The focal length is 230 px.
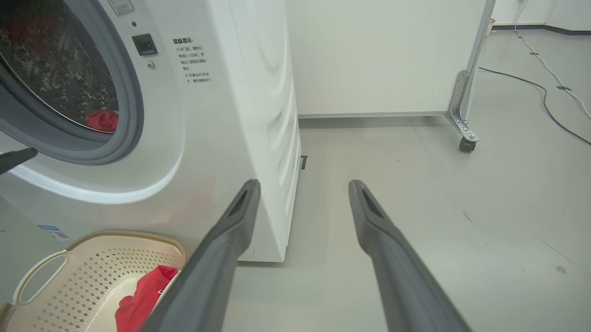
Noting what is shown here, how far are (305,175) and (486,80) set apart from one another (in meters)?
1.270

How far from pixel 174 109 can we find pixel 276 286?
1.238 feet

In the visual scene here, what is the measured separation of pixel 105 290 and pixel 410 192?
0.778m

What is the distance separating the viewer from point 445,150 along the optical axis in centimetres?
75.2

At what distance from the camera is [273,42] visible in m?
0.426

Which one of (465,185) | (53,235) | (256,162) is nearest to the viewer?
(256,162)

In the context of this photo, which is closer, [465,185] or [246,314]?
[246,314]

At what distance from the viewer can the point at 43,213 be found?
0.444 metres

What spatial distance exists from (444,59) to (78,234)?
43.73 inches

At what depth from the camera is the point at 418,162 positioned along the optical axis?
28.37 inches

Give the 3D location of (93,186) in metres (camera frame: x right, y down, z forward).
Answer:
(-0.355, 0.006, 0.390)

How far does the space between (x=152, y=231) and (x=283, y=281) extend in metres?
0.279

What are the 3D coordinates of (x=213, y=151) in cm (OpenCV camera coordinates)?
(-10.8, -4.3, 30.0)

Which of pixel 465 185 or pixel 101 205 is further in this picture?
pixel 465 185

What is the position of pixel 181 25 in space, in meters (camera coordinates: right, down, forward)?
(-0.106, -0.149, 0.207)

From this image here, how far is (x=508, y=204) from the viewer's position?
0.554 m

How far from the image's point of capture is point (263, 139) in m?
0.357

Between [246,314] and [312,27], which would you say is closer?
[246,314]

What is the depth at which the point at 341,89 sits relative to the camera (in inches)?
31.78

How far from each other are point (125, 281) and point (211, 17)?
0.564 metres

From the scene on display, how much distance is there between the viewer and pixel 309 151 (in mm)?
832

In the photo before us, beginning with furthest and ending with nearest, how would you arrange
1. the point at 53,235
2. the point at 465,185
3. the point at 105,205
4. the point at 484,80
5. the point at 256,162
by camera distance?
1. the point at 484,80
2. the point at 465,185
3. the point at 53,235
4. the point at 105,205
5. the point at 256,162

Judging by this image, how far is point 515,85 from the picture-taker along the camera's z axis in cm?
109.6
